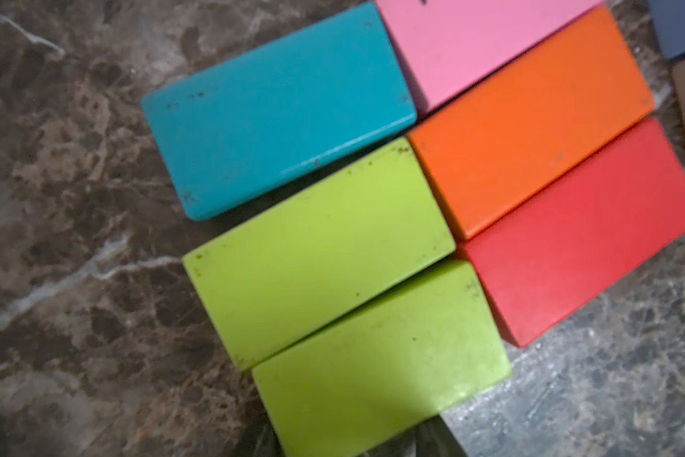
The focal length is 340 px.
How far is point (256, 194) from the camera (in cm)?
8.4
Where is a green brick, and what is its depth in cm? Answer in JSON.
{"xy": [327, 249], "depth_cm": 8.3}
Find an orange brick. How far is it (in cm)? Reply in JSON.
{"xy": [570, 95], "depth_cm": 8.7}
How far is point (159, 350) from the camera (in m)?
0.095
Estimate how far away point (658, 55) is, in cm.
10.4
